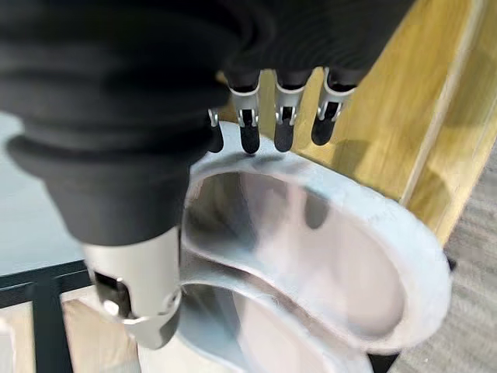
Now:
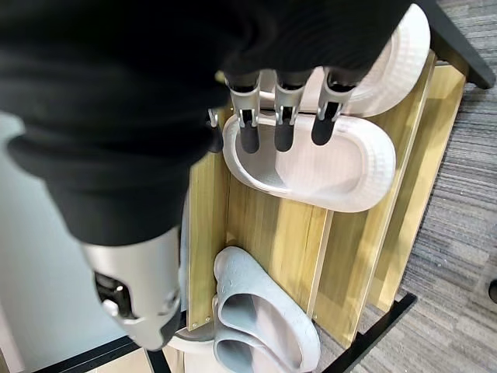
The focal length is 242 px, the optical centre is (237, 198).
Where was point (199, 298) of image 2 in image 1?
hidden
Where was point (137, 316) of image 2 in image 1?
on the gripper
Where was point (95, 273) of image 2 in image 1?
on the gripper
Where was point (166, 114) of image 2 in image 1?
on the gripper
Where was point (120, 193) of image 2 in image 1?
on the gripper
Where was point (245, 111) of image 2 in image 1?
on the gripper
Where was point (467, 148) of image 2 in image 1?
out of view
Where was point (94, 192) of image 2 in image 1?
on the gripper
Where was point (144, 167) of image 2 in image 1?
on the gripper
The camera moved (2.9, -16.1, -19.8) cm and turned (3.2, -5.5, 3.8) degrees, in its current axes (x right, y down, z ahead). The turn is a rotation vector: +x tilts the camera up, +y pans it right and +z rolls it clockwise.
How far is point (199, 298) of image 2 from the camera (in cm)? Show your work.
Match in image 1: hidden, so can't triangulate
Depth ≈ 44.6 cm
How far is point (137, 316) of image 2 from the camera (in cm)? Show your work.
Match in image 1: it moves with the camera, so can't triangulate
Depth ≈ 6.8 cm
